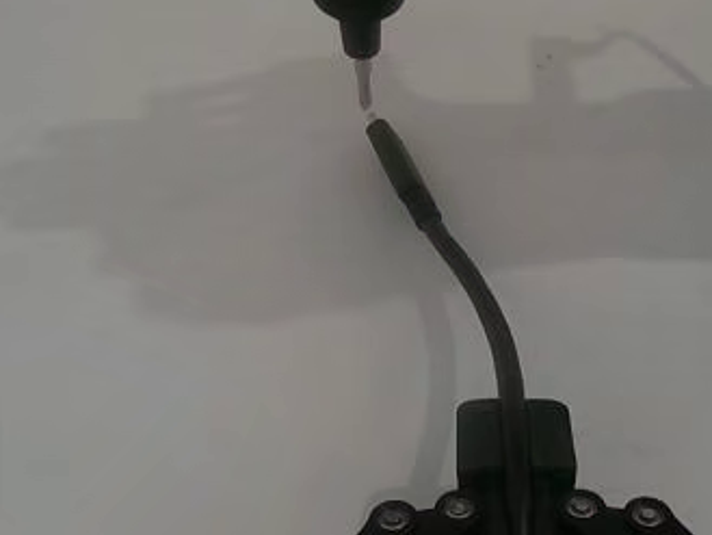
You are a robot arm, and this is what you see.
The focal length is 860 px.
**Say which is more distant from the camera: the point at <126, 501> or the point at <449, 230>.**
point at <449, 230>

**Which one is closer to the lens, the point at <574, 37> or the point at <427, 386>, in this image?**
point at <427, 386>

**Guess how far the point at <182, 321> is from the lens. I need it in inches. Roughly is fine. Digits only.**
8

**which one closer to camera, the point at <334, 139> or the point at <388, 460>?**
point at <388, 460>

